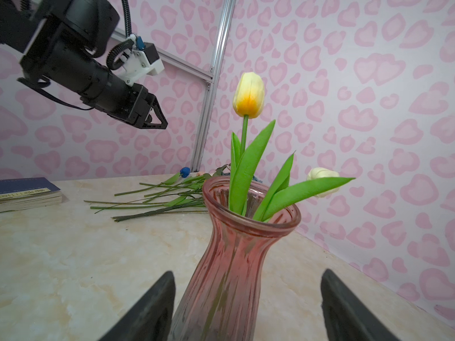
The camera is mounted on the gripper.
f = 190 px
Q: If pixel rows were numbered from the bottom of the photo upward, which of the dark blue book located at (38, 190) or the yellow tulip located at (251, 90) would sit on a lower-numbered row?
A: The dark blue book.
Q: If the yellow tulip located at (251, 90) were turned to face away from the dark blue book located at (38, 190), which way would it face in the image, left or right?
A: Right.
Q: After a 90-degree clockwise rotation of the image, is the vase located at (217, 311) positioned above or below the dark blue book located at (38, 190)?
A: Below.
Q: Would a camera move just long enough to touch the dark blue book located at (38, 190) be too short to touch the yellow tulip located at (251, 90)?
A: No.
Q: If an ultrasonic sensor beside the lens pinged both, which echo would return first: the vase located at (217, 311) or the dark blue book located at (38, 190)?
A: The vase.
